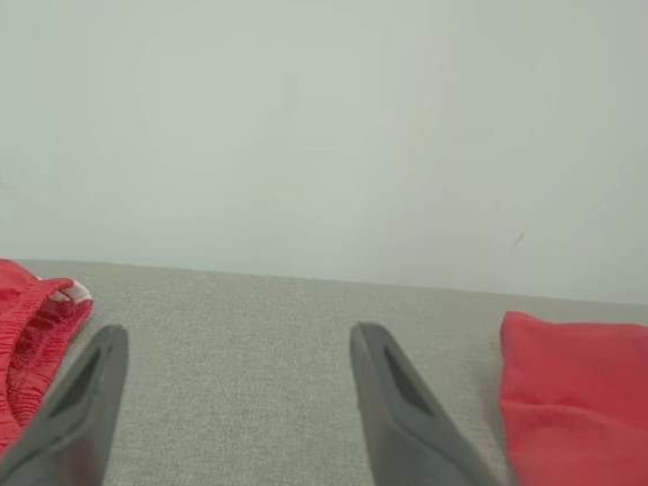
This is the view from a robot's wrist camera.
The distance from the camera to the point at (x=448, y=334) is 15.9in.
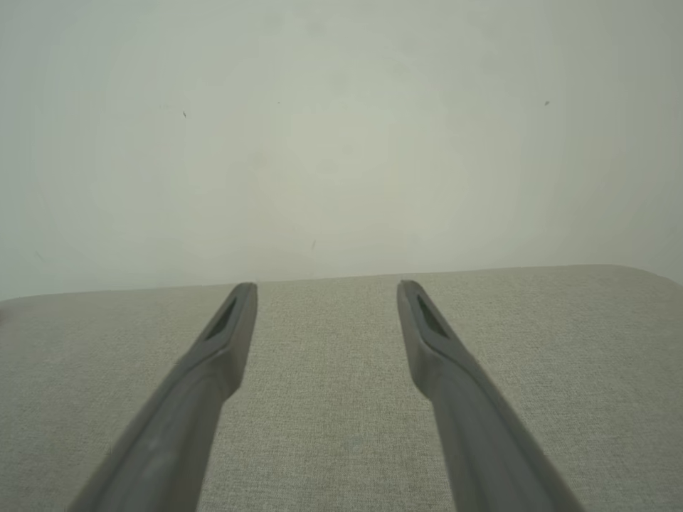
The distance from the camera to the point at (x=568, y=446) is 8.3in.
